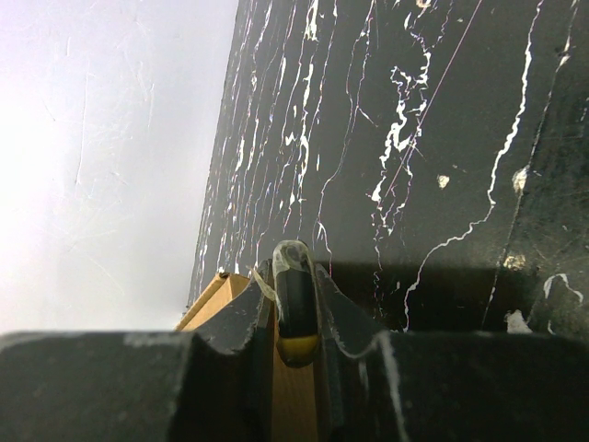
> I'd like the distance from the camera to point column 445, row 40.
I'd say 0.124 meters.
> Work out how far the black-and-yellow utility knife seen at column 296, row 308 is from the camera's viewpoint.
It's about 0.103 meters away.
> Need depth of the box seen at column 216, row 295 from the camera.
I'd say 0.185 meters.
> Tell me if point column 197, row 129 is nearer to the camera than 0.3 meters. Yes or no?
no
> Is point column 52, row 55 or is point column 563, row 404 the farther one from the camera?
point column 52, row 55
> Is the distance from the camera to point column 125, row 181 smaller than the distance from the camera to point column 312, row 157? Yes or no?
no
